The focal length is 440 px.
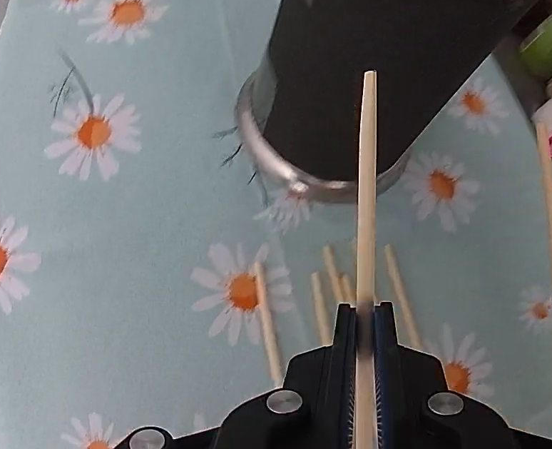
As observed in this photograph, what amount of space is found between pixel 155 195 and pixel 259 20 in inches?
6.48

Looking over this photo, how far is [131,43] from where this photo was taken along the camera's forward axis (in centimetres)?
28.4

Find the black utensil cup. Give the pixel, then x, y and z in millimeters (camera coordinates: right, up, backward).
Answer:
[388,44], at (43, 72, -161)

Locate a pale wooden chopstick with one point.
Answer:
[366, 187]

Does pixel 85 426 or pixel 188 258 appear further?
pixel 188 258

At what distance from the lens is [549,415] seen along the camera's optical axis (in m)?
0.239

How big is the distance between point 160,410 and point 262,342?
0.065 metres

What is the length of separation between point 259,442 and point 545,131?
13.69 inches

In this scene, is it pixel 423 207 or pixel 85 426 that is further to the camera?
pixel 423 207

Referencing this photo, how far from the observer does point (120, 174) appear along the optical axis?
247 mm

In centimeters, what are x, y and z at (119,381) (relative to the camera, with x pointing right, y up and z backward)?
(-8.3, -7.9, -20.6)

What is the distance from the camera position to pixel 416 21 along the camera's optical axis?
0.147 m

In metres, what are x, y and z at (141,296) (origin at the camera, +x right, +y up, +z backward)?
(-0.072, -0.038, -0.225)

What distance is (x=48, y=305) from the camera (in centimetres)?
21.1

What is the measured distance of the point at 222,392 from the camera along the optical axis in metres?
0.214

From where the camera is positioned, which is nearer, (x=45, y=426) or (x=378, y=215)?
(x=45, y=426)

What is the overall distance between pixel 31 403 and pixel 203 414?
93mm

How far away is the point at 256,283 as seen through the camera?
241 mm

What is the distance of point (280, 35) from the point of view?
0.202 m

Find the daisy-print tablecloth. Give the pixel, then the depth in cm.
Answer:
(117,158), 25.0 cm
